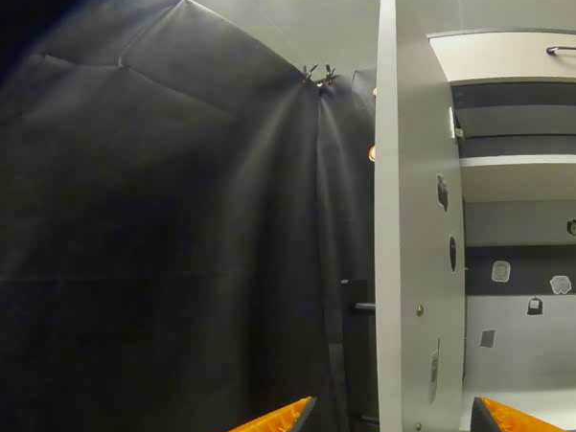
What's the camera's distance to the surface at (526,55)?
31.0 cm from the camera.
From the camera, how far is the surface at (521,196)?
About 44.4 cm from the camera.
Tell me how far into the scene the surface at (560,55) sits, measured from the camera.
The camera is 27.2 cm from the surface at (560,55).
